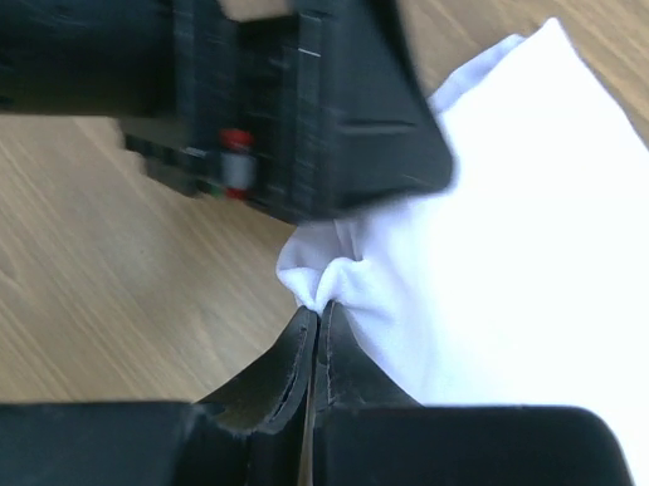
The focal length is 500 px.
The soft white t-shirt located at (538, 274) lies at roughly 0.21 metres from the camera.
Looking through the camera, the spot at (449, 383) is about 0.21 metres away.
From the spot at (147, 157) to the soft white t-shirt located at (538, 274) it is 0.16 metres.
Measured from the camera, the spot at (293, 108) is 0.12 metres away.
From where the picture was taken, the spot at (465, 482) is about 0.03 metres away.
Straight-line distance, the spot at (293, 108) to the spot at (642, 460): 0.22 metres.
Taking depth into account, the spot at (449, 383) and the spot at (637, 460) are 0.09 metres apart.
